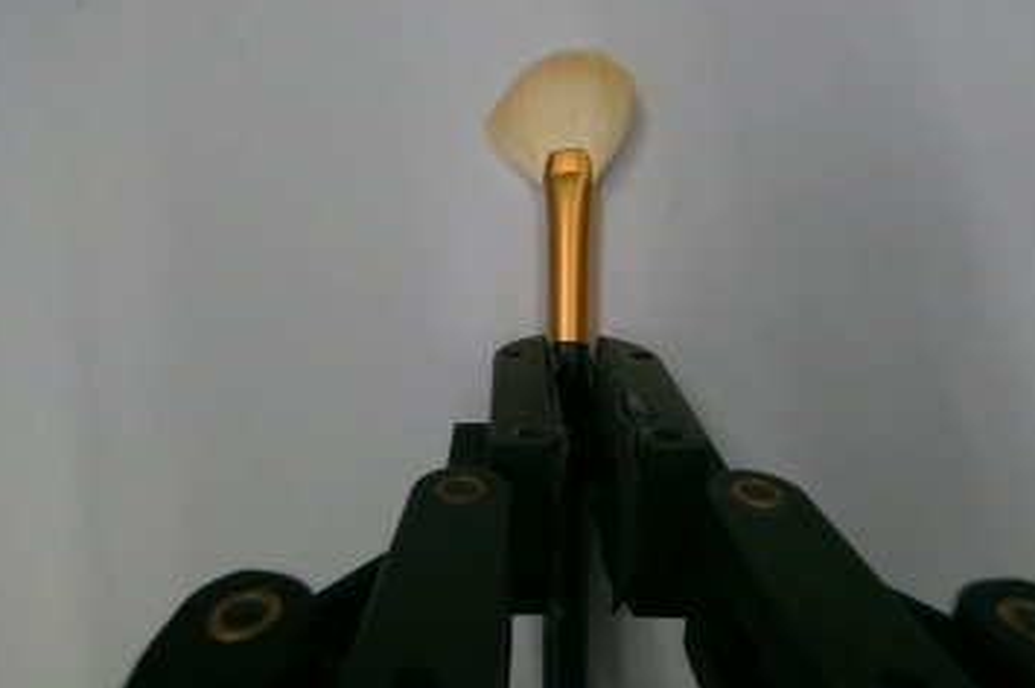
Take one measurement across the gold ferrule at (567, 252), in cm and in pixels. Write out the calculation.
Actual size ≈ 2.8 cm
Edge pixels: (567, 150), (567, 339)
Apparent size = 339 - 150 = 189 px
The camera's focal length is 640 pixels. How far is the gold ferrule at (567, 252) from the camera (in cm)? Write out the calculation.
Distance = focal length × actual size / apparent size = 640 × 2.8 / 189 = 9.5 cm
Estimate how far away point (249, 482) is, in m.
0.111
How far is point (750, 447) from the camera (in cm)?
10.6
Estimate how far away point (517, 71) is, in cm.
12.2
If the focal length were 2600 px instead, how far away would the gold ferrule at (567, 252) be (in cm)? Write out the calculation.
Distance = focal length × actual size / apparent size = 2600 × 2.8 / 189 = 38.5 cm
